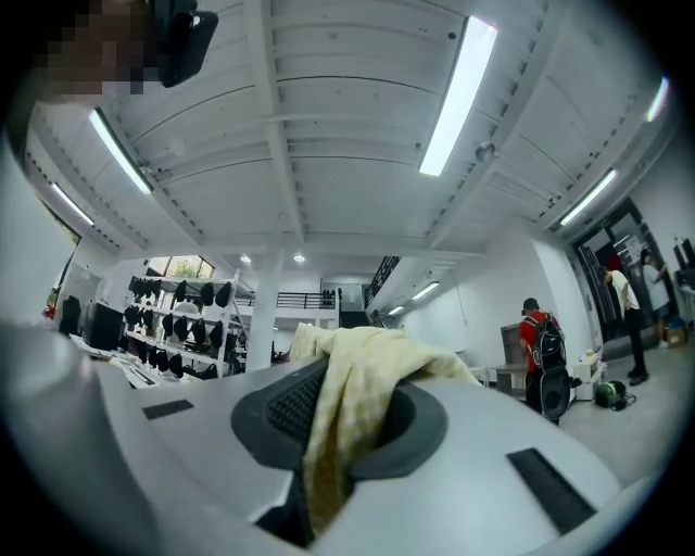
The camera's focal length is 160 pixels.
(1) I want to know how far the spot at pixel (x=453, y=144) is from the camera. Measure in feet. Round it.
Solution: 3 ft
(2) Tell me the distance between the camera and the spot at pixel (x=490, y=213). Measure in feet. Round it.
Solution: 6 ft
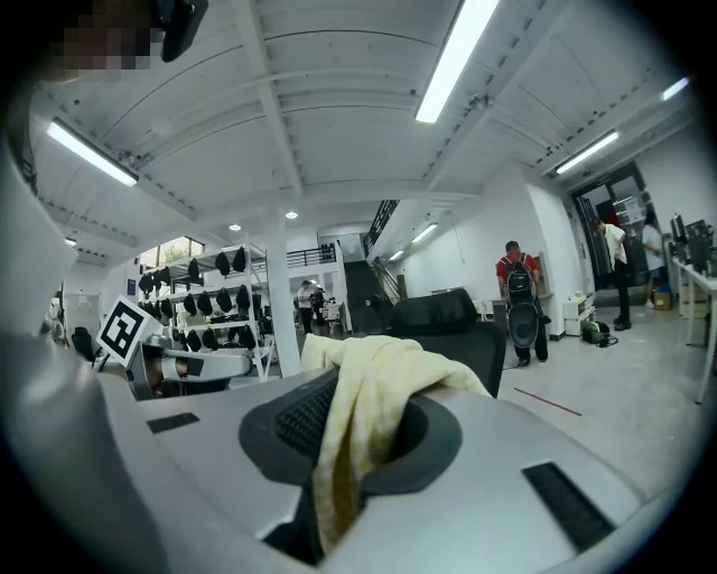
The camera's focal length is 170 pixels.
(3) I want to know how far the spot at pixel (x=283, y=179) is from the camera. Measure in feet. Round it.
Solution: 7 ft
(4) Tell me the distance between the camera and the spot at pixel (x=231, y=325). Measure in feet. Round it.
Solution: 5 ft
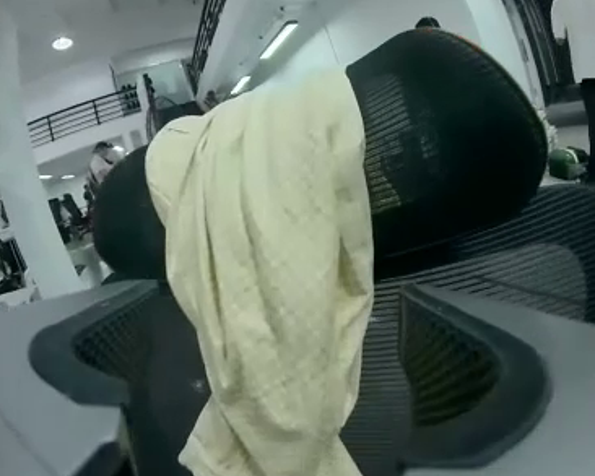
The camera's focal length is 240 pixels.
(5) I want to know how far the spot at pixel (x=124, y=116) is from the camera. Measure in feet. Round it.
Solution: 17 ft
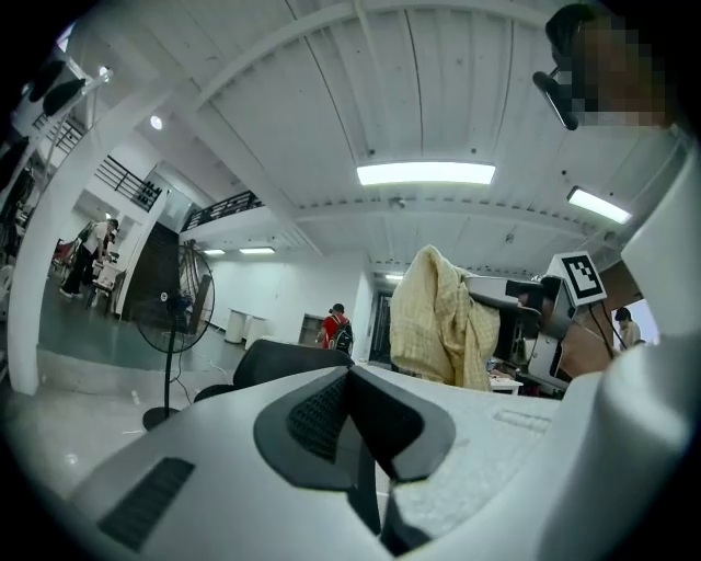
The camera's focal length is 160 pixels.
(6) I want to know how far the spot at pixel (x=470, y=224) is from the camera. Measure in feet. Round it.
Solution: 7 ft
